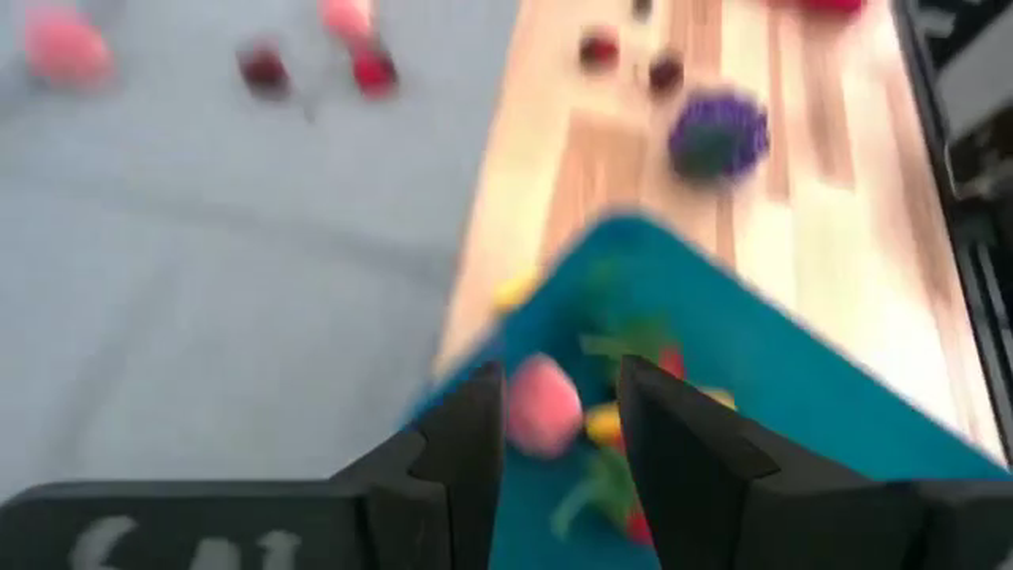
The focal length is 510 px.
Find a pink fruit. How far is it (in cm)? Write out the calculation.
Pixel: (543, 401)
Edges: (544, 357), (544, 458)
Span in the image = 458 − 357 = 101 px
True span ≈ 3.8 cm
Distance from the camera = focal length × true span / span in the image = 510 × 3.8 / 101 = 19.2 cm
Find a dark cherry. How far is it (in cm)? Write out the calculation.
Pixel: (667, 65)
Edges: (666, 54), (666, 94)
Span in the image = 94 − 54 = 40 px
True span ≈ 2.3 cm
Distance from the camera = focal length × true span / span in the image = 510 × 2.3 / 40 = 29.3 cm
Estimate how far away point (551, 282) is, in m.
0.190
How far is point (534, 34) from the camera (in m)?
0.332
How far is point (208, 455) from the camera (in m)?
0.189
